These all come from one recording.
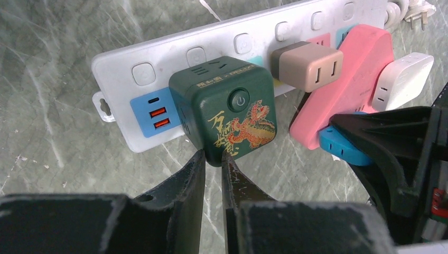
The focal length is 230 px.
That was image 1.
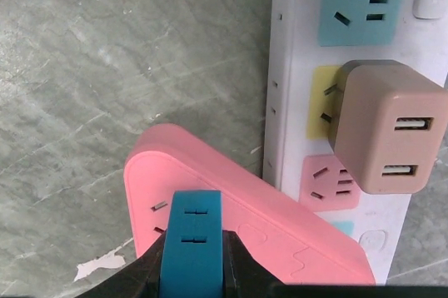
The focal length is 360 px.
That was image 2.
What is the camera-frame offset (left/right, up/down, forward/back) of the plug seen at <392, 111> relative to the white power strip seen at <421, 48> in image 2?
left by 3.2 centimetres; down by 3.6 centimetres; back by 3.9 centimetres
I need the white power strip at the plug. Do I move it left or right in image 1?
right
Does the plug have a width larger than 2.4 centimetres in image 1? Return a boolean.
true
